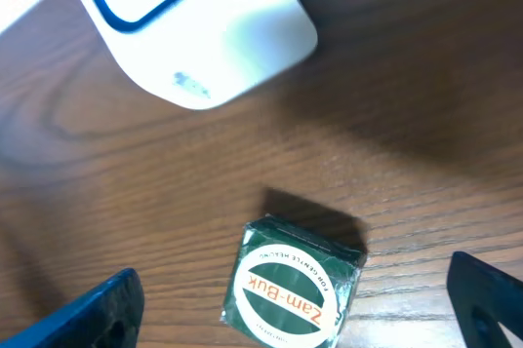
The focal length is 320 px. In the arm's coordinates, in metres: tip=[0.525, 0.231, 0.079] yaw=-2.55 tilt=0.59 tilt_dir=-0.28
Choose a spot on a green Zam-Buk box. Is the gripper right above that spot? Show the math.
Green Zam-Buk box: at (296, 272)
Where the gripper would land: (340, 246)
Error right in the picture ~ -0.020 m
Error up in the picture ~ -0.013 m
Picture right, in the arm's axes = (cos(yaw), sin(yaw)) = (cos(-2.55), sin(-2.55)) = (-0.830, -0.558)
Picture up, in the arm's axes = (-sin(yaw), cos(yaw)) = (0.558, -0.830)
Move = error right * picture right + error up * picture up = -0.020 * (-0.830, -0.558) + (-0.013) * (0.558, -0.830) = (0.009, 0.022) m
New position = tip + move = (0.525, 0.231) + (0.009, 0.022) = (0.534, 0.253) m
Distance to move = sqrt(0.009**2 + 0.022**2) = 0.024 m
Lined up (within 0.02 m)? 0.024 >= 0.02, so no
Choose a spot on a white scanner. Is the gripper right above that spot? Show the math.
White scanner: at (198, 49)
Where the gripper would land: (340, 246)
Error right in the picture ~ -0.055 m
Error up in the picture ~ 0.091 m
Picture right, in the arm's axes = (cos(yaw), sin(yaw)) = (cos(-2.55), sin(-2.55)) = (-0.830, -0.558)
Picture up, in the arm's axes = (-sin(yaw), cos(yaw)) = (0.558, -0.830)
Move = error right * picture right + error up * picture up = -0.055 * (-0.830, -0.558) + 0.091 * (0.558, -0.830) = (0.096, -0.045) m
New position = tip + move = (0.525, 0.231) + (0.096, -0.045) = (0.621, 0.186) m
Distance to move = sqrt(0.096**2 + (-0.045)**2) = 0.106 m
Lined up (within 0.02 m)? 0.106 >= 0.02, so no
